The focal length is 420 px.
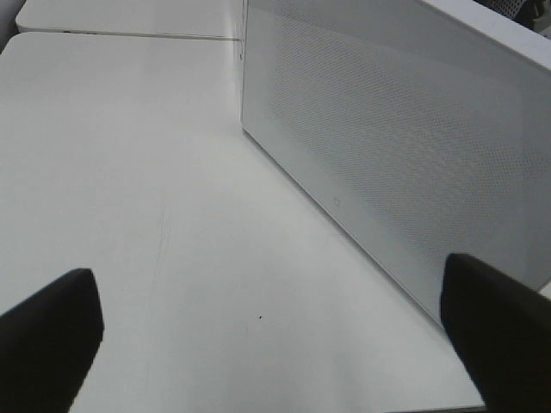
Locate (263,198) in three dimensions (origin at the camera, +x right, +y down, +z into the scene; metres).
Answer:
(-0.012, 0.012, 0.462)

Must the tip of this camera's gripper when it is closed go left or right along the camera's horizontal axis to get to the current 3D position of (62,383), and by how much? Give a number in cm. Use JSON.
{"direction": "left", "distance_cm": 4.9}

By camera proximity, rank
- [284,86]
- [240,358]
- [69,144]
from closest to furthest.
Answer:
1. [240,358]
2. [284,86]
3. [69,144]

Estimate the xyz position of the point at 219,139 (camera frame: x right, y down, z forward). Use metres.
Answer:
(-0.067, -0.059, 0.521)

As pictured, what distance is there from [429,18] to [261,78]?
0.210m

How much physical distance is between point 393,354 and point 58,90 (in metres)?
0.517

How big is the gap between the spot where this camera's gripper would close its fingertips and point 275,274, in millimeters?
285

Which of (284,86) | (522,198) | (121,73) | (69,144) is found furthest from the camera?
(121,73)

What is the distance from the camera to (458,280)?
0.112m

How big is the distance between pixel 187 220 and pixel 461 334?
354mm

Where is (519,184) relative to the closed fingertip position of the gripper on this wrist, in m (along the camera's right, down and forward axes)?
(0.145, -0.034, 0.133)

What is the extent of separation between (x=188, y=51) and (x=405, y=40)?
442mm

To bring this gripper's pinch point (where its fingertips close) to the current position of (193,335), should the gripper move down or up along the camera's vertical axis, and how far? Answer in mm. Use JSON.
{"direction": "down", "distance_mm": 93}

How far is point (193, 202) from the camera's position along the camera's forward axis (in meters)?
0.454

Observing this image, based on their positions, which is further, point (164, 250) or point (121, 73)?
point (121, 73)

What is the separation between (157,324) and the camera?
364 millimetres

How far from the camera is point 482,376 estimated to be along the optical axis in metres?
0.104

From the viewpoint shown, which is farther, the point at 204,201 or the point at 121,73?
the point at 121,73

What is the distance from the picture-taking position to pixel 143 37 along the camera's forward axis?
0.666m

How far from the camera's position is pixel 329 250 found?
0.421 m

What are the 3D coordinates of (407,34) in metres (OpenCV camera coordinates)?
(0.085, -0.098, 0.273)

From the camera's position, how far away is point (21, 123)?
0.524 metres

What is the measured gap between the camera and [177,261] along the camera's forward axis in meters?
0.406

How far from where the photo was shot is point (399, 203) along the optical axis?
348mm

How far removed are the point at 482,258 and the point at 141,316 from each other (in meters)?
0.276

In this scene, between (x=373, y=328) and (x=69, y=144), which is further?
(x=69, y=144)

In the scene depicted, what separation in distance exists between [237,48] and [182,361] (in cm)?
47.2
